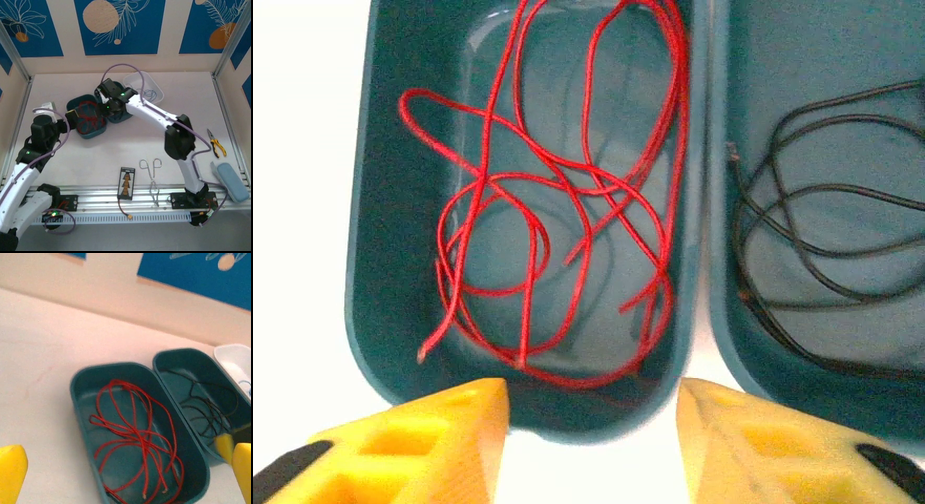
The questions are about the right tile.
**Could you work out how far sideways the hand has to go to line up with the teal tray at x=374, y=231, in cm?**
left 10.9 centimetres

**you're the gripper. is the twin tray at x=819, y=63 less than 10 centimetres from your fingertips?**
no

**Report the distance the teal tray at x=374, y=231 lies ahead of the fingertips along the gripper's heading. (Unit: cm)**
~11.9 centimetres

